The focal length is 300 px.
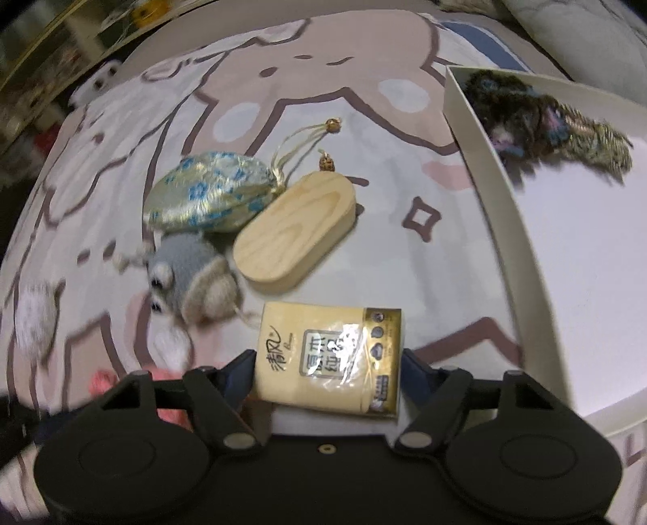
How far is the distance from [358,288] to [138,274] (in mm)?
170

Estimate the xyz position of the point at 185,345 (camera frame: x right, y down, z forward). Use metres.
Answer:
(-0.094, 0.042, 0.176)

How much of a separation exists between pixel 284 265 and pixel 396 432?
0.111 metres

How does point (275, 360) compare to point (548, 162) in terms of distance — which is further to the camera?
point (548, 162)

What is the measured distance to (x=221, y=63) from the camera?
0.326m

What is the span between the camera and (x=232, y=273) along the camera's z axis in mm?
196

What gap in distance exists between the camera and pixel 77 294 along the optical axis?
0.682 feet

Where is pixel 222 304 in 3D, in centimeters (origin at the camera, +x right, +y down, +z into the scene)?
(-6.4, 1.4, 17.0)

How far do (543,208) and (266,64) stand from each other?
349 mm

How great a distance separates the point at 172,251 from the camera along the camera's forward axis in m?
0.155

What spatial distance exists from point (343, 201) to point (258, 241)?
5.9 centimetres

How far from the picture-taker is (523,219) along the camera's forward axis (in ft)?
0.412

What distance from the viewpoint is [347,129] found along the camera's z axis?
9.18 inches

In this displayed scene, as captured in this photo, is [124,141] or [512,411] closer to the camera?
[512,411]

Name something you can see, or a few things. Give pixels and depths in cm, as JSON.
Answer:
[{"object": "dark yarn toy", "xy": [538, 117], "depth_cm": 16.0}, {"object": "white cardboard box", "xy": [502, 210], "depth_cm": 15.2}, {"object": "yellow tissue pack", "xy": [330, 362], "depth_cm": 12.7}, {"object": "wooden oval box", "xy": [295, 234], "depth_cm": 18.1}, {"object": "blue-flowered silk pouch", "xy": [210, 197], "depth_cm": 16.7}]

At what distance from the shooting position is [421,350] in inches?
6.23

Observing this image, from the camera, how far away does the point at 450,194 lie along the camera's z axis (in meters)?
0.194

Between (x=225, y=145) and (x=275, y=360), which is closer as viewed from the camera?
(x=275, y=360)
